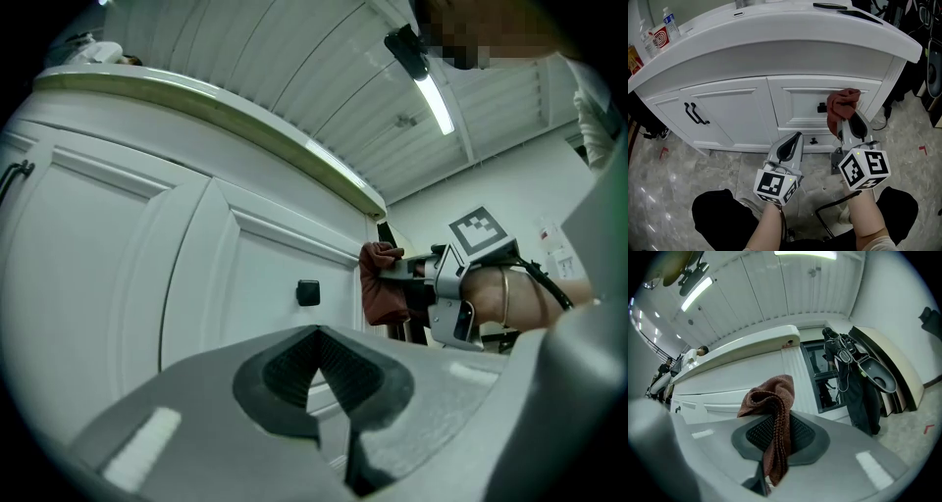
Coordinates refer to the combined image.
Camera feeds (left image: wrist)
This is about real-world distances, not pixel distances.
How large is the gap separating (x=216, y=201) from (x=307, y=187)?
0.15m

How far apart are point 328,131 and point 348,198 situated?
7.386 feet

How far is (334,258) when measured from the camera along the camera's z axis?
0.24 meters

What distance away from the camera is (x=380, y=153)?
2.00m

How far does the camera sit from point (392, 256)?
21.5cm

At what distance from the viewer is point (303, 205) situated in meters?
0.22

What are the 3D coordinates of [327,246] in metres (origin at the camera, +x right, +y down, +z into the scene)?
(0.019, -0.007, 0.226)

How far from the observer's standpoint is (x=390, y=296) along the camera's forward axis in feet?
0.68

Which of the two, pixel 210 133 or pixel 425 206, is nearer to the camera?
pixel 210 133

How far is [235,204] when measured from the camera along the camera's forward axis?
0.15 meters

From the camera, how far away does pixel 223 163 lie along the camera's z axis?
0.15m

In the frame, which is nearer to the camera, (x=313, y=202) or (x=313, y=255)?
(x=313, y=255)

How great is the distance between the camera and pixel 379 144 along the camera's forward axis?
6.135 feet

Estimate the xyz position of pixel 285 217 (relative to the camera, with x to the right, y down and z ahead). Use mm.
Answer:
(-39, -45, 191)

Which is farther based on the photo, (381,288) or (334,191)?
(334,191)

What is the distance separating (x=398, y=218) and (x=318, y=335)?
3.11 meters

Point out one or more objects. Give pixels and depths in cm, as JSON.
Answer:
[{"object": "square drawer knob", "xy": [308, 291], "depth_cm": 17.1}, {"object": "cloth", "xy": [384, 285], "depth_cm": 22.1}]

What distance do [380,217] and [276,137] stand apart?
28.9 centimetres
